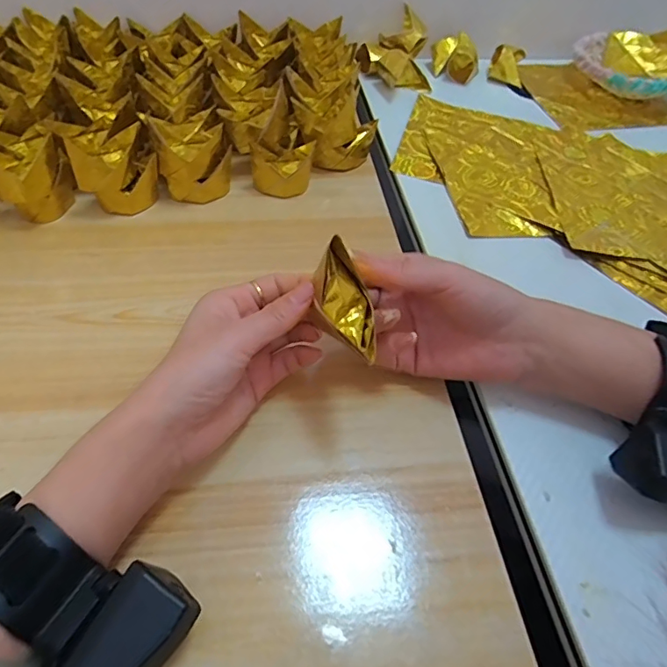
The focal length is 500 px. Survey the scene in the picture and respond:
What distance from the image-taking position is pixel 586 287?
40.1cm

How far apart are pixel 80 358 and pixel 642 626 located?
33.3 centimetres

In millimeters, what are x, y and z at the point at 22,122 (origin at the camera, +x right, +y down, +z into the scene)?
(-258, -175, 371)

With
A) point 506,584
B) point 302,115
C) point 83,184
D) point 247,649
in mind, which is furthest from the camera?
point 302,115

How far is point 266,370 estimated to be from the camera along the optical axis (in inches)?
11.71

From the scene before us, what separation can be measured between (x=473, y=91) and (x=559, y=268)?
0.896 ft

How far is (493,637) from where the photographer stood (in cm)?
26.4

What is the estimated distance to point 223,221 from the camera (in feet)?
1.331

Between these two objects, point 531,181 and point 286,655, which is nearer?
point 286,655

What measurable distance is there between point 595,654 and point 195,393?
0.216 metres

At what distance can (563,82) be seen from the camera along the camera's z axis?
0.576 metres

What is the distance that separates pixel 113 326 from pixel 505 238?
306mm

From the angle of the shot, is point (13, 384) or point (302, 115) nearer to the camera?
point (13, 384)

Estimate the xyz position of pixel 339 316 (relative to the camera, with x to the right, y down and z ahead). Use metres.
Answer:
(0.002, -0.010, 0.267)

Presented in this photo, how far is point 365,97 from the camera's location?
51.5cm

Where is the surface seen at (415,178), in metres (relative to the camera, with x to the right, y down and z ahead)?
(0.071, -0.140, 0.442)

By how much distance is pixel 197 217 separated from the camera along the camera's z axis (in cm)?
40.5

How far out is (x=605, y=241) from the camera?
0.413 meters

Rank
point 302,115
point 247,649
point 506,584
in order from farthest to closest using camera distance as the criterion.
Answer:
point 302,115 > point 506,584 > point 247,649

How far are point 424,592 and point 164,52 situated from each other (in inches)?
19.29

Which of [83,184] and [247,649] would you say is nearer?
[247,649]

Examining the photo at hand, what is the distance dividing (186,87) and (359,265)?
0.937 ft

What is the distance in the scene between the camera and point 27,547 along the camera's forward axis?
200 millimetres
